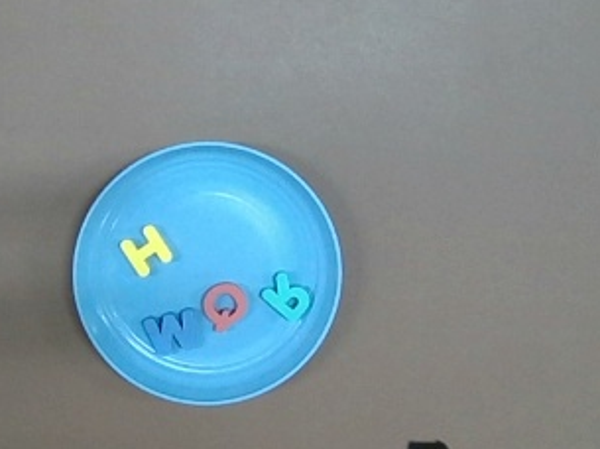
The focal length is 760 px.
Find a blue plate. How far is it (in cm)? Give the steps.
Pixel: (205, 260)
Endpoints: (73, 273), (341, 273)
Apparent size = 341 − 73 = 268 px
Actual size ≈ 19.6 cm
Distance = focal length × actual size ÷ apparent size = 760 × 19.6 ÷ 268 = 55.6 cm
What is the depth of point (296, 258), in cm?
57.7
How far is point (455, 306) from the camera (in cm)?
59.0
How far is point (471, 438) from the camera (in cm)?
60.2
